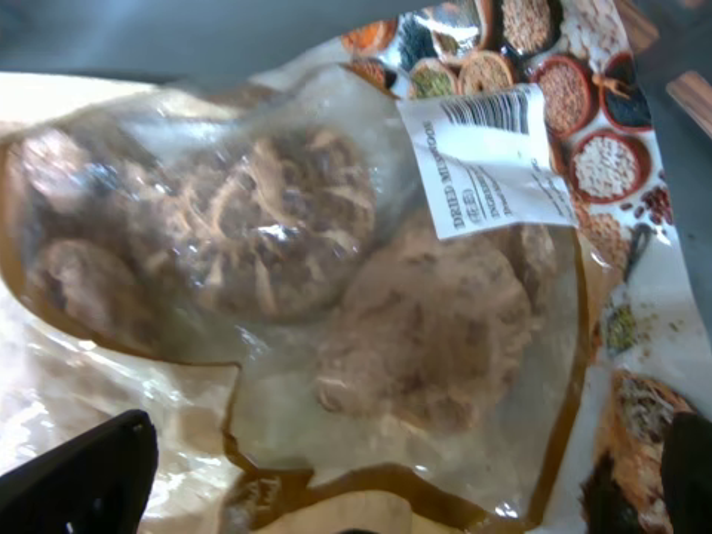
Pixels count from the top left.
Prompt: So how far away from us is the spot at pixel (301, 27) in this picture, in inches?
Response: 5.8 inches

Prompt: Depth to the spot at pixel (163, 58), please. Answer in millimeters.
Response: 159 millimeters

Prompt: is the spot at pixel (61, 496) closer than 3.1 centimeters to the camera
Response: no

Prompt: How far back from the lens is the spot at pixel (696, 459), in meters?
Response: 0.072 meters

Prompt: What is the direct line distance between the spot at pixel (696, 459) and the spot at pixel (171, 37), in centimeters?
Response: 17.5 centimeters

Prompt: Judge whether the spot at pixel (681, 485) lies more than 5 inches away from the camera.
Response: no

